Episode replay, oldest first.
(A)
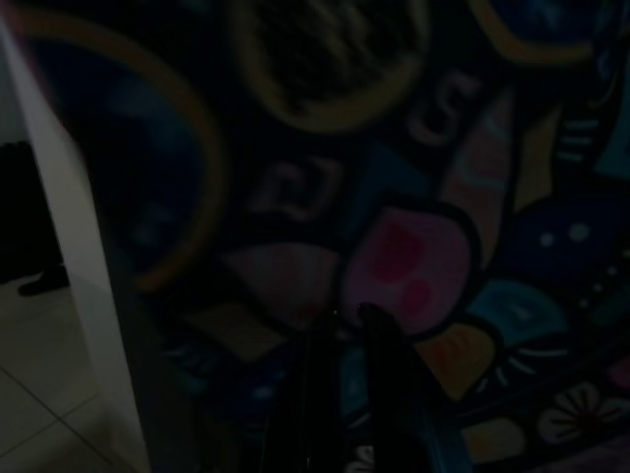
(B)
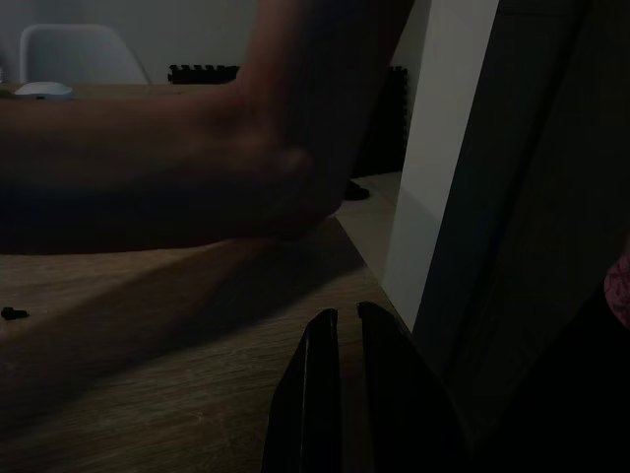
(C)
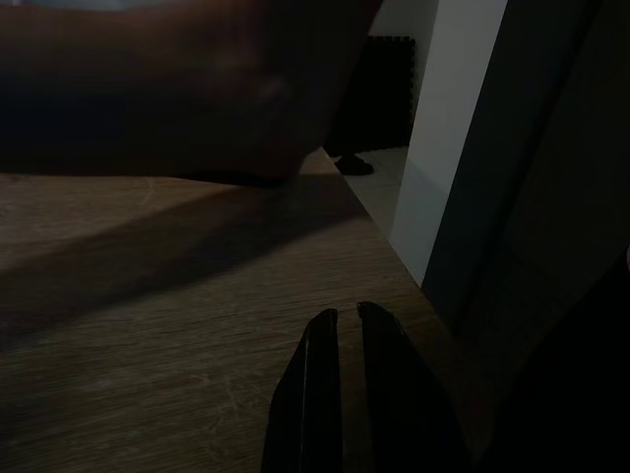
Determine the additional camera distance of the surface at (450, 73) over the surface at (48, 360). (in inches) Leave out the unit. 17.6
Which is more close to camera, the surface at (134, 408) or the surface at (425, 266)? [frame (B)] surface at (134, 408)
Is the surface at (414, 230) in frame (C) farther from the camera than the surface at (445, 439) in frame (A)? yes
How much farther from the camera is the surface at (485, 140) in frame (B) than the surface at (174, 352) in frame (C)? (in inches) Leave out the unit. 17.1
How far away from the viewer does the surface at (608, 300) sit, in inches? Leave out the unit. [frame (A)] 4.7
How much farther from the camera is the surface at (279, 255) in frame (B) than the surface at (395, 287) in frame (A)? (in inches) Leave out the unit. 4.7
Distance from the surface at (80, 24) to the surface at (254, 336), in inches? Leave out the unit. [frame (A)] 3.3
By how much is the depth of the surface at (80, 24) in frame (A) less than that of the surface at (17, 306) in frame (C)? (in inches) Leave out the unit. 2.6
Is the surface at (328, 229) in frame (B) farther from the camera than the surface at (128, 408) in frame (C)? yes
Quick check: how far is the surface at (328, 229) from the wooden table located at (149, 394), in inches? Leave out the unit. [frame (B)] 5.8
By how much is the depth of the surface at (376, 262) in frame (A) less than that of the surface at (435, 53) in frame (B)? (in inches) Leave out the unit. 19.0
